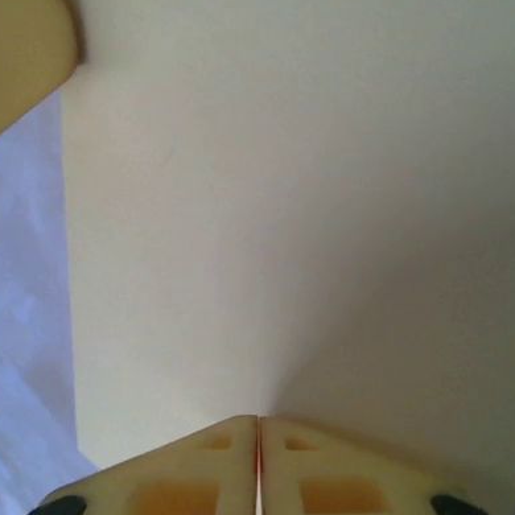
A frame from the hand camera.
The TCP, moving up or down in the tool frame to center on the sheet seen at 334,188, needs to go 47 millimeters up.
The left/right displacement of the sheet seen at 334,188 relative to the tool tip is 11 millimeters to the right.
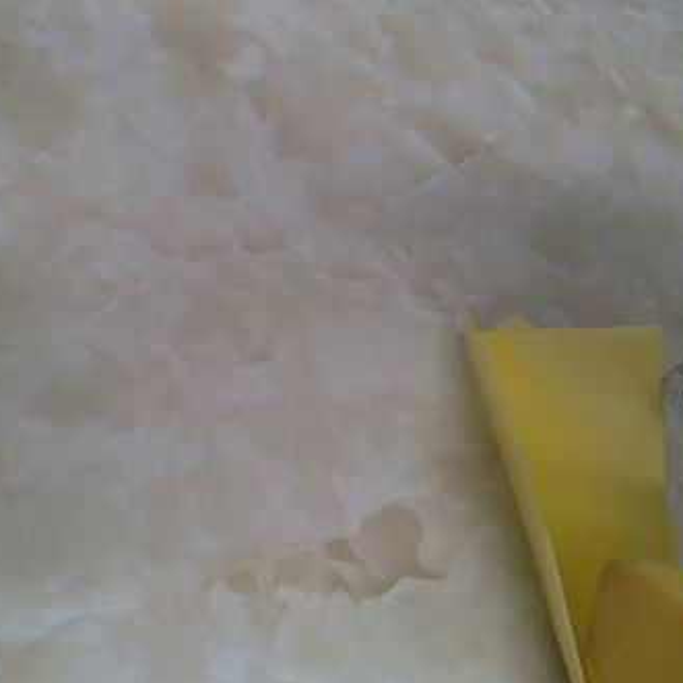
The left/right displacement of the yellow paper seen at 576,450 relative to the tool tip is 121 millimeters to the right.
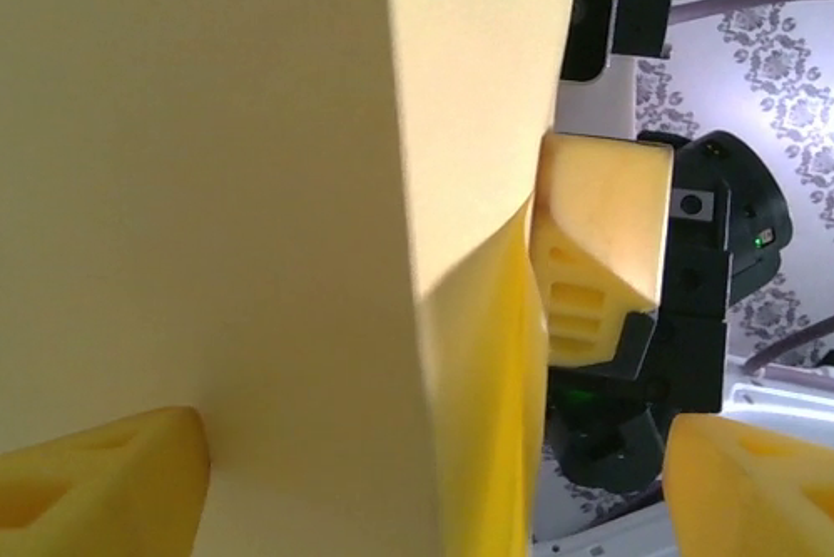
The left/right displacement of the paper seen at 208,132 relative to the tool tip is 30 millimeters to the left.
